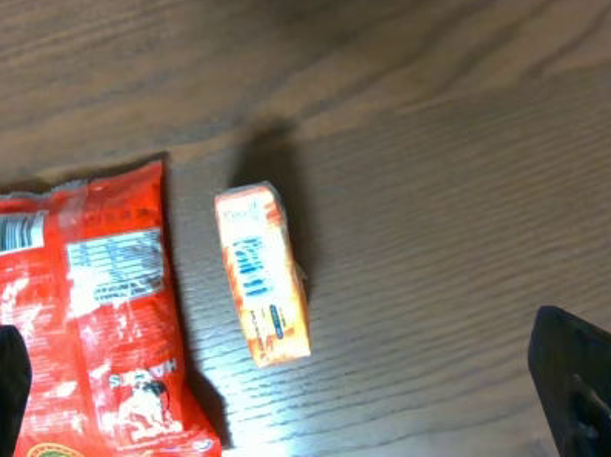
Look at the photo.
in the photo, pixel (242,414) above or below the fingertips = below
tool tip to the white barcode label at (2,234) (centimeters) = 18.8
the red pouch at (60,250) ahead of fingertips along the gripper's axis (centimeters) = 12.4
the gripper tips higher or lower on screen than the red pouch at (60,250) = lower
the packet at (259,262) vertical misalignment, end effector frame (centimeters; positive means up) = -4.7
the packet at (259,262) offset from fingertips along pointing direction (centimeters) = 10.3
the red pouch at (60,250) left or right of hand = left
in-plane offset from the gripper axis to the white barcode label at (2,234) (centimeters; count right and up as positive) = -12.6, -5.1
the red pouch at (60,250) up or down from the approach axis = down
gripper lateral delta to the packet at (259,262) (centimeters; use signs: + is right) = -0.4
